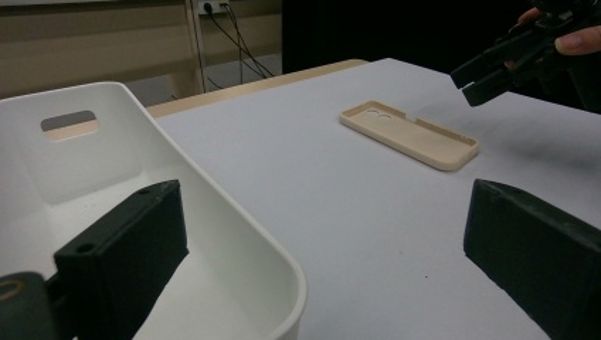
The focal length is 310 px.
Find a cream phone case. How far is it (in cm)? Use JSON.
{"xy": [438, 146], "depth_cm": 38.4}
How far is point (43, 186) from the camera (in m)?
0.268
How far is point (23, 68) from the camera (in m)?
1.192
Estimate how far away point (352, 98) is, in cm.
50.4
